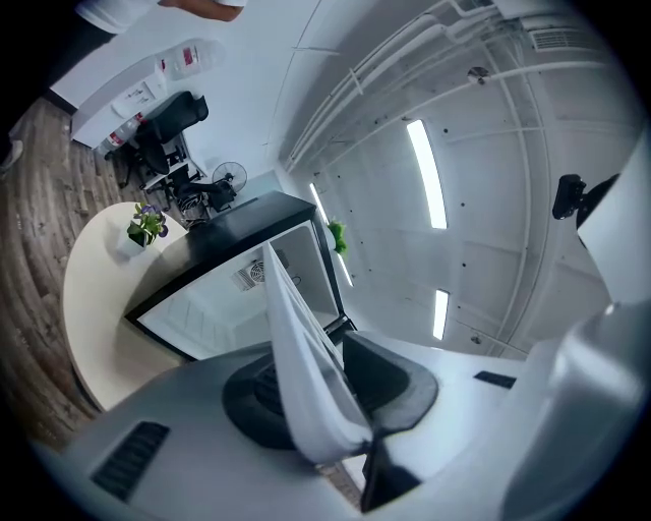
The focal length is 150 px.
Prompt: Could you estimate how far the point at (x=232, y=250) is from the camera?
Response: From where the picture was taken, the point at (x=232, y=250) is about 24.2 cm away.

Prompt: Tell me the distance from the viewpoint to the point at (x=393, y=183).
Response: Relative to the camera, the point at (x=393, y=183) sits at a depth of 269.5 cm.

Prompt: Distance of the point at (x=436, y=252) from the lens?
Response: Measured from the camera, the point at (x=436, y=252) is 258.5 cm away.

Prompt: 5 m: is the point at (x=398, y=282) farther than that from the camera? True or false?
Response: false

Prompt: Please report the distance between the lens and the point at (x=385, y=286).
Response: The depth of the point at (x=385, y=286) is 469.6 cm.

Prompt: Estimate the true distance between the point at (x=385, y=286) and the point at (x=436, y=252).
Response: In the real scene, the point at (x=385, y=286) and the point at (x=436, y=252) are separated by 234.5 cm, point to point.

